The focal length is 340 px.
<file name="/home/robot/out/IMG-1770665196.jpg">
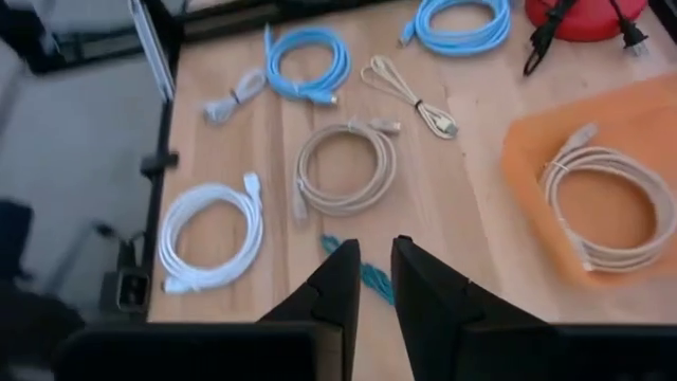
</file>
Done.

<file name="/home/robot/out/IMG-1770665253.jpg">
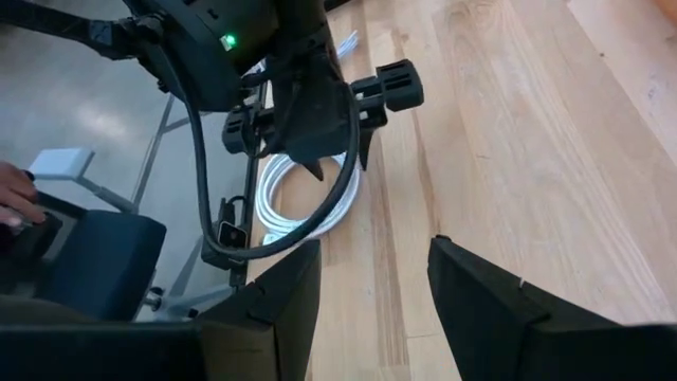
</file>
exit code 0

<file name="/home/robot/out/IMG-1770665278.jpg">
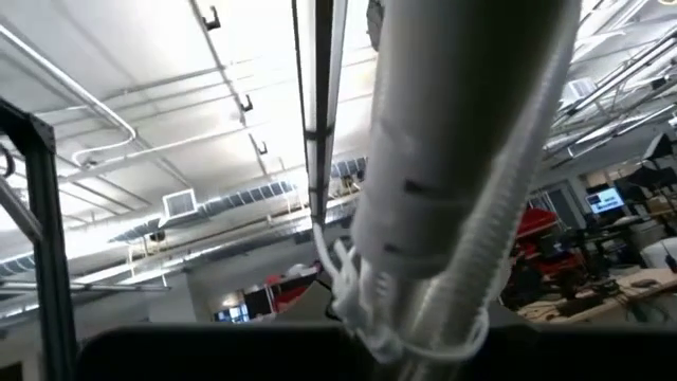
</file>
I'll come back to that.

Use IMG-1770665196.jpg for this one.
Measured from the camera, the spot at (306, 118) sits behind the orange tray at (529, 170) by 120 mm.
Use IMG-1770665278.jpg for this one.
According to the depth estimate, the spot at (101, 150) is 2988 mm from the camera.
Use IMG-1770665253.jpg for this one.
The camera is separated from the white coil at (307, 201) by 421 mm.
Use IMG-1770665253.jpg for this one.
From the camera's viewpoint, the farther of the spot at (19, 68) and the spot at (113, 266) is the spot at (19, 68).
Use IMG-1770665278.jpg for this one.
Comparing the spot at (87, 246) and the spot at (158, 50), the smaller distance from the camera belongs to the spot at (158, 50).
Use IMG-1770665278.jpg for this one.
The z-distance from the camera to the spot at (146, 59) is 2298 mm.
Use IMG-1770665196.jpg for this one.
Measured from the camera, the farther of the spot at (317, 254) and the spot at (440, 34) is the spot at (440, 34).
